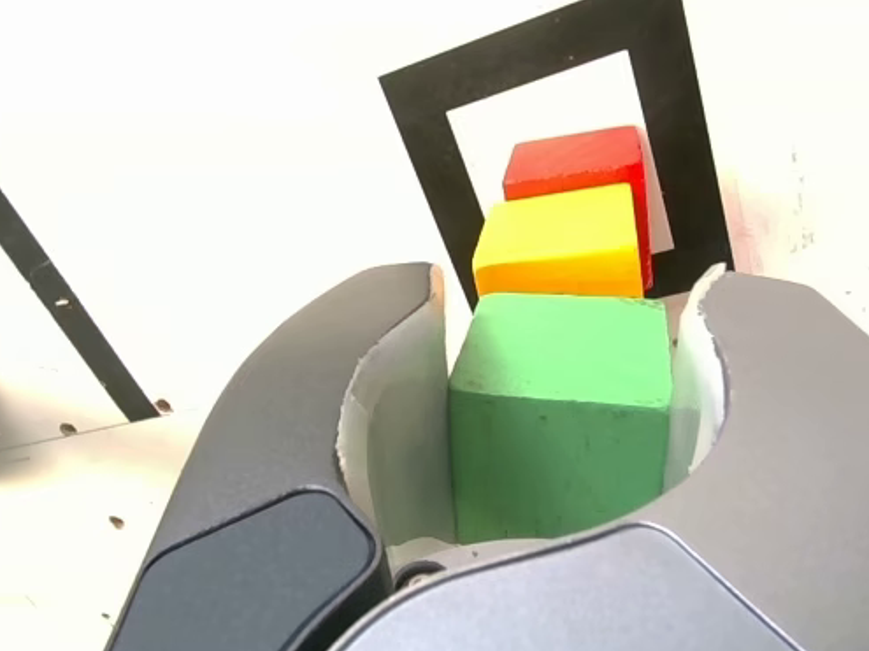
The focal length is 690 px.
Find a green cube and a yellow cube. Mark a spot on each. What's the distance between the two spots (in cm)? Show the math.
Green cube: at (578, 448), depth ~ 11.1 cm
Yellow cube: at (562, 244), depth ~ 16.9 cm
Gap across the image ~ 4.1 cm
Depth gap = 16.9 - 11.1 = 5.8 cm
Straight-line distance = sqrt(gap across the image**2 + depth gap**2) = sqrt(4.1**2 + 5.8**2) = 7.1 cm
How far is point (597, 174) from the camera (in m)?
0.193
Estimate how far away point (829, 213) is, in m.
0.226
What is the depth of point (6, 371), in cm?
33.9
